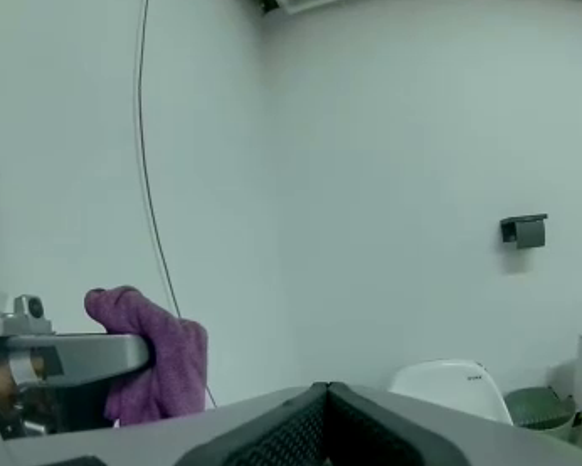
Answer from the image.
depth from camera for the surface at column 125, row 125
58.0 cm.
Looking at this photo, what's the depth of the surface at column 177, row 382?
15.8 cm.
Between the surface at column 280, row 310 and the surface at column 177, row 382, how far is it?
102.0 cm.
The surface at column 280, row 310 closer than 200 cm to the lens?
Yes.
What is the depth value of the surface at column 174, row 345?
16.6 cm.
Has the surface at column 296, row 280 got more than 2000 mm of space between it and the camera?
No.
